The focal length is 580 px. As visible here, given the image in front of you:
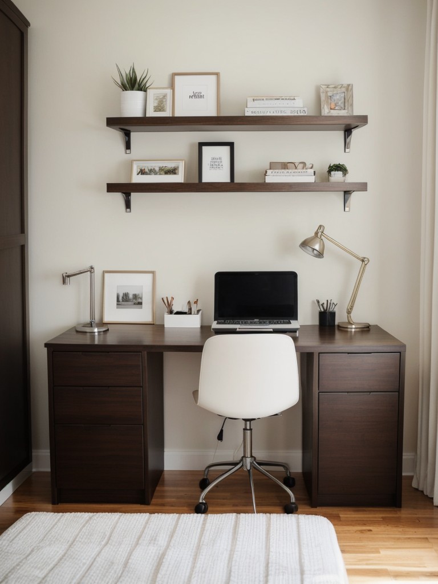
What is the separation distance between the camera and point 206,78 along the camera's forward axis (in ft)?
10.2

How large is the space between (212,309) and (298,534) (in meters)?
1.79

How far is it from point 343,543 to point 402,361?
864 millimetres

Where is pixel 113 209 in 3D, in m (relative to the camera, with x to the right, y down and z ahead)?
(-0.59, -0.46, 3.24)

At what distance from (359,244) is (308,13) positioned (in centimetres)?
126

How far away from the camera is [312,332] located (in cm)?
301

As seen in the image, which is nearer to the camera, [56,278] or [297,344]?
[297,344]

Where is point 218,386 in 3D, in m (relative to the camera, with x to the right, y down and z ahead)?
(0.00, 0.42, 2.55)

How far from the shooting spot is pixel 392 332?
323 cm

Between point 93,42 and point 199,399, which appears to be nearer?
point 199,399

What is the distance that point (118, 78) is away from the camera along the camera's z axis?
3168 millimetres

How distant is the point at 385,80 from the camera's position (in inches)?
122

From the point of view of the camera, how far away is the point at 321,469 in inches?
111

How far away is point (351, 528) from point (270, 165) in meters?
1.84

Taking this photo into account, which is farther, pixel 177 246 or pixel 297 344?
pixel 177 246

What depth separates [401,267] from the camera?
3189 mm

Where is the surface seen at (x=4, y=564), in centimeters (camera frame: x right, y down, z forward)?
(-51, 65, 139)

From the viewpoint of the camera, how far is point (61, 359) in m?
2.80

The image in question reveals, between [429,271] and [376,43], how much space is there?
125cm

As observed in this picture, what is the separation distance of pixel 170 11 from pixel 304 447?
8.12ft

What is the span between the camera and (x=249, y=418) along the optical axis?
2623mm
